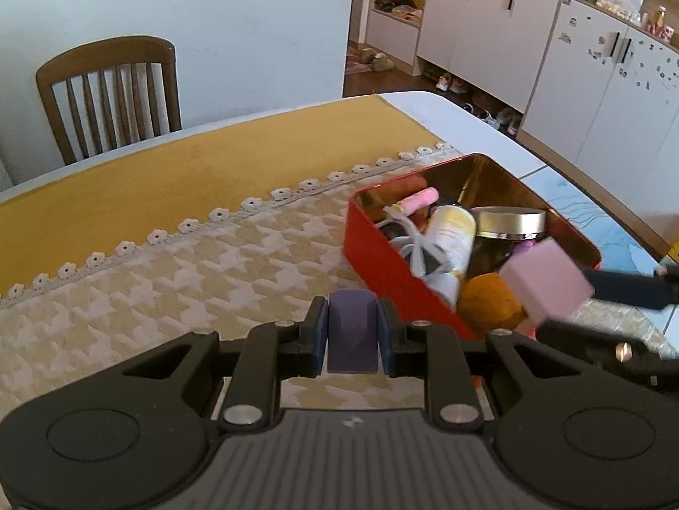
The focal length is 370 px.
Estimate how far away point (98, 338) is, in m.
0.246
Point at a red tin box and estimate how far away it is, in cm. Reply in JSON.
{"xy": [474, 179], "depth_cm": 40.6}
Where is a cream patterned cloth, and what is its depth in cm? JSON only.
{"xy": [230, 273], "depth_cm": 31.7}
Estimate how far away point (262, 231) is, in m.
0.358
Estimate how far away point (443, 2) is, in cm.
217.0
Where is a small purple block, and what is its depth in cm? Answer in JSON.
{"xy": [351, 308], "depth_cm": 13.1}
